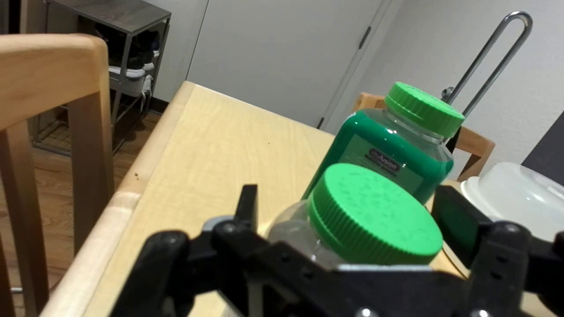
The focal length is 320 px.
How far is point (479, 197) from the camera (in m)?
0.453
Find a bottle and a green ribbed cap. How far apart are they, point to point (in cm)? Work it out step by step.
Bottle: pixel (388, 139), depth ≈ 24.1 cm
Green ribbed cap: pixel (371, 221), depth ≈ 13.2 cm
Gap in the image plane ≈ 5.8 cm
Depth gap = 24.1 − 13.2 = 10.9 cm
Total distance = √(gap in the image plane² + depth gap²) = √(5.8² + 10.9²) = 12.3 cm
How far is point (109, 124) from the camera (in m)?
0.399
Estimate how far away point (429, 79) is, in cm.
151.8
